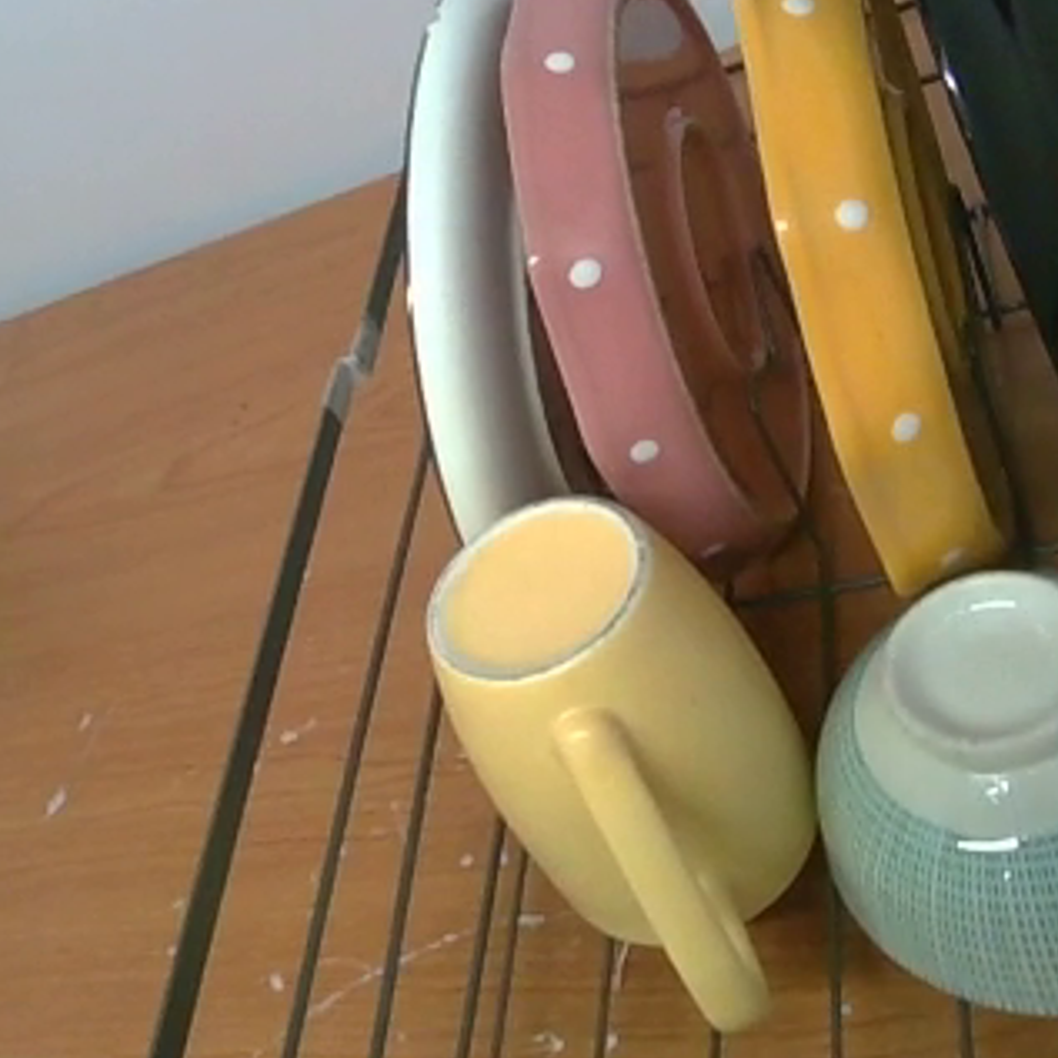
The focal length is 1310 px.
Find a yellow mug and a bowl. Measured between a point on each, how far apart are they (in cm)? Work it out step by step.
Yellow mug: pixel (619, 712), depth: about 28.4 cm
Bowl: pixel (1049, 759), depth: about 27.0 cm
Offset in the image plane: about 8.8 cm
Depth offset = 28.4 - 27.0 = 1.4 cm
Total distance = sqrt(offset in the image plane^2 + depth offset^2) = sqrt(8.8^2 + 1.4^2) = 8.9 cm
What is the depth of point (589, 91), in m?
0.31
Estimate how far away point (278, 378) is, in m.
0.65
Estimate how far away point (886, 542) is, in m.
0.30
